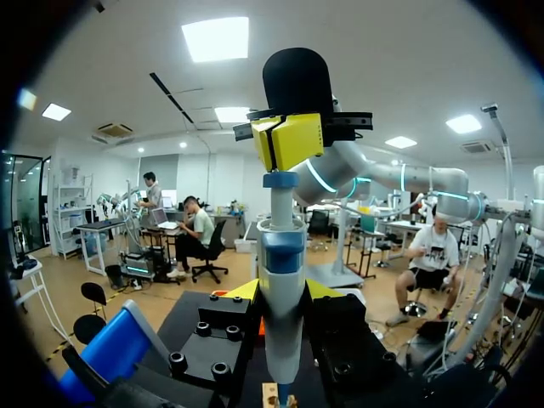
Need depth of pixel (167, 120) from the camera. about 257.8 cm
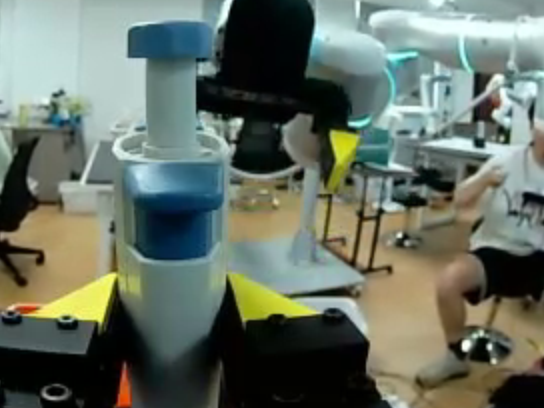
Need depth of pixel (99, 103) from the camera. about 480.9 cm
